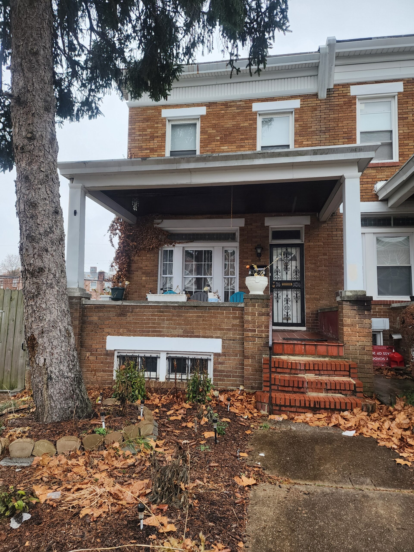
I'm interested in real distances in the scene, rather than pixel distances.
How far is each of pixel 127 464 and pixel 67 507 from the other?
0.68 metres

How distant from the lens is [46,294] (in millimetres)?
4043

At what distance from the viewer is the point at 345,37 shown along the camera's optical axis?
8836 mm

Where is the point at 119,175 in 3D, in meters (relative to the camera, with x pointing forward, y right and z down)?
(6.39, -1.71, -1.96)

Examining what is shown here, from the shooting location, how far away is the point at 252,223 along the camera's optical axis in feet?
28.6

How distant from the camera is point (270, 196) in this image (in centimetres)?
735

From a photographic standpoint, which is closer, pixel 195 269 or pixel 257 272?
pixel 257 272

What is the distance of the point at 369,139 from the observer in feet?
29.4

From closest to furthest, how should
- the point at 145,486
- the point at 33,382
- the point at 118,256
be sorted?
the point at 145,486 < the point at 33,382 < the point at 118,256

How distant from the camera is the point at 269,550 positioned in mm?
2154

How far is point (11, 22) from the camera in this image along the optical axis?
4395mm

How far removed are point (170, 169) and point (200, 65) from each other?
5117mm

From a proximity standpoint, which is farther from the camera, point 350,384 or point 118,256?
point 118,256

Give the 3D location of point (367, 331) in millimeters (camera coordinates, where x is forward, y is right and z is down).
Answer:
(5320, 2608, 893)

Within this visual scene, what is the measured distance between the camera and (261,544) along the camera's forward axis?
7.22ft

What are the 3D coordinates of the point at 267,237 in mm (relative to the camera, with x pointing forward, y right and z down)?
(8625, 1594, -1000)

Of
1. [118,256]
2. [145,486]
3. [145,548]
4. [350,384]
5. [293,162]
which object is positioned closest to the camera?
[145,548]

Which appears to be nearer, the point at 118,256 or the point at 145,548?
the point at 145,548

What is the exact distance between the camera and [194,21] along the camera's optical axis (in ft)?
18.4

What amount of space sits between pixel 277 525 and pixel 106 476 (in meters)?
1.45

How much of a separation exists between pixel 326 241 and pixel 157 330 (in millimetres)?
5036

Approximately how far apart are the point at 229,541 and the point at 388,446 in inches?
100

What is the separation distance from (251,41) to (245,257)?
4634mm
